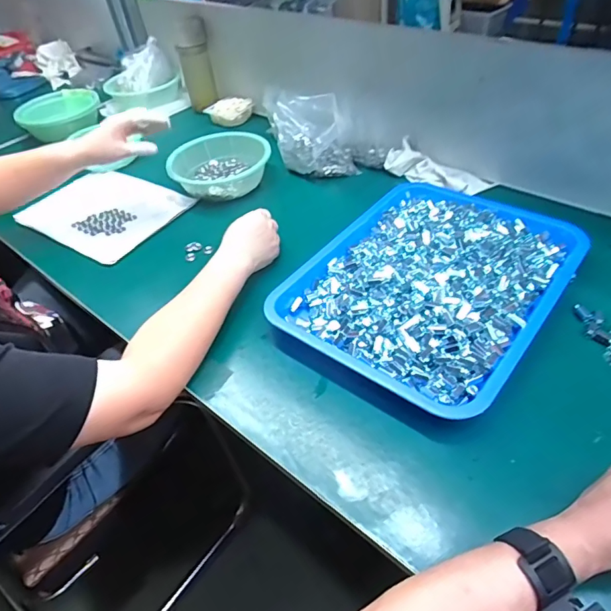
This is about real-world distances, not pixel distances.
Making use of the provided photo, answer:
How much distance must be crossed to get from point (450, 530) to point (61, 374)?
1.369ft

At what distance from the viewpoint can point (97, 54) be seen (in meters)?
1.425

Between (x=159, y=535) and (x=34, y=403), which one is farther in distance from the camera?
(x=159, y=535)

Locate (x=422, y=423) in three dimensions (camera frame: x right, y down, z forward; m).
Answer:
(0.123, 0.124, 0.504)

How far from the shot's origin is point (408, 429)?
51.2 cm

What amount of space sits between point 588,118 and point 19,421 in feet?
2.608

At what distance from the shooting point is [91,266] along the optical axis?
76.7 centimetres

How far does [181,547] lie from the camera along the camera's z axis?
110.1cm

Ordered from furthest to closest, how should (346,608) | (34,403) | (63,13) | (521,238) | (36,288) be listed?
(63,13) → (346,608) → (36,288) → (521,238) → (34,403)

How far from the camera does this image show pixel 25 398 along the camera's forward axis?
0.472 metres

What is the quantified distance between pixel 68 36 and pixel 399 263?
4.667 ft

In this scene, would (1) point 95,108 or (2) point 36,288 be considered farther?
(1) point 95,108

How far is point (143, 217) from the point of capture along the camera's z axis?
85.7cm

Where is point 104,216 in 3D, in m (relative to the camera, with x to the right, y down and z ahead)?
(-0.365, -0.162, 0.871)

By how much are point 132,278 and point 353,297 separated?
36.2 cm

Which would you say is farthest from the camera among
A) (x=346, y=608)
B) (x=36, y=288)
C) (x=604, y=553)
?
(x=346, y=608)

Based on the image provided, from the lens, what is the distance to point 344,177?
90.8cm

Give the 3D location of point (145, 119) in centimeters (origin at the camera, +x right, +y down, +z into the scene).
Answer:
(-26.3, -30.6, 78.9)

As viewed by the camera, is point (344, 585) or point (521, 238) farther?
point (344, 585)

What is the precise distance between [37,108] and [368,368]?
3.419 feet

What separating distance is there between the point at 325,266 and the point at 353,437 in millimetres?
253

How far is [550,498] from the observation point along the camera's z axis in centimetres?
46.4

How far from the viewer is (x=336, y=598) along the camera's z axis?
104.8 cm
